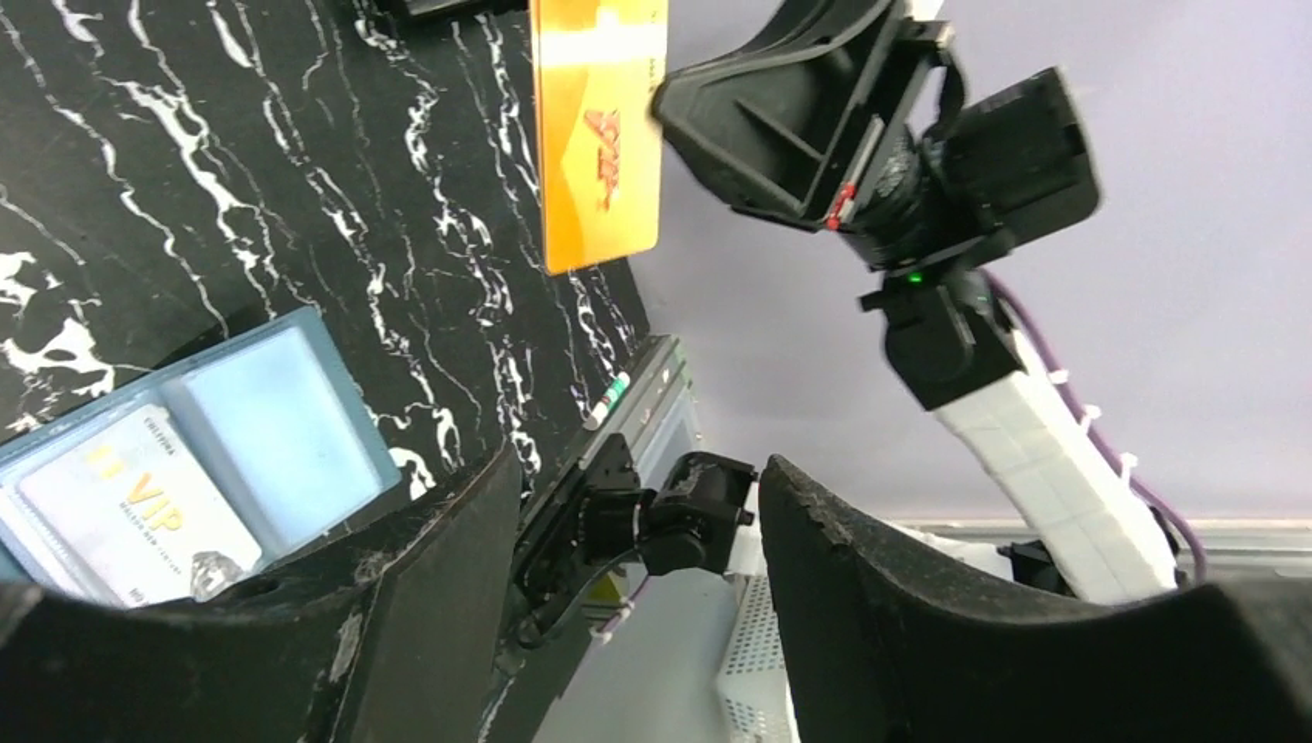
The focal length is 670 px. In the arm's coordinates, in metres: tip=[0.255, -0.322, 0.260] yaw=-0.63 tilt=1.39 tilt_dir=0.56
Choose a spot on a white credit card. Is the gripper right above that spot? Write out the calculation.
White credit card: pixel (124, 496)
Spot straight below the gripper: (68, 496)
Offset right in the image ≈ 0.019 m
Offset up in the image ≈ 0.001 m
Image right, in the arm's axes = (cos(yaw), sin(yaw)) = (cos(-0.63), sin(-0.63)) = (0.808, -0.589)
Image up, in the arm's axes = (-sin(yaw), cos(yaw)) = (0.589, 0.808)
Move = offset right · image right + offset up · image up = 0.019 · (0.808, -0.589) + 0.001 · (0.589, 0.808) = (0.016, -0.010) m
Goal = tip + move = (0.255, -0.322) + (0.016, -0.010) = (0.271, -0.332) m
Length of the move = √(0.016² + (-0.010)²) = 0.019 m
Lined up (within 0.02 m)? 0.019 < 0.02, so yes
